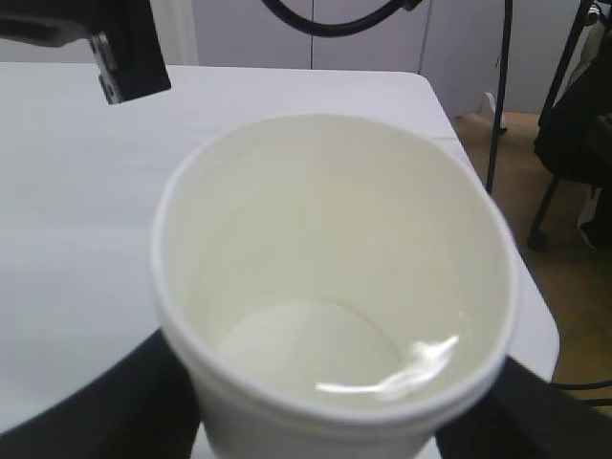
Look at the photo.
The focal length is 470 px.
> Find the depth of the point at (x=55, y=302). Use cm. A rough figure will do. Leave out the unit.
25
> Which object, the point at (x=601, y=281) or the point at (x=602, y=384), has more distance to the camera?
point at (x=601, y=281)
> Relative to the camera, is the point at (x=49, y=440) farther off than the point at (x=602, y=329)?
no
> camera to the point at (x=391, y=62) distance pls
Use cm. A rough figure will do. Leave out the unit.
150
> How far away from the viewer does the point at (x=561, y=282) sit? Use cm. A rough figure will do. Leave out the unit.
122
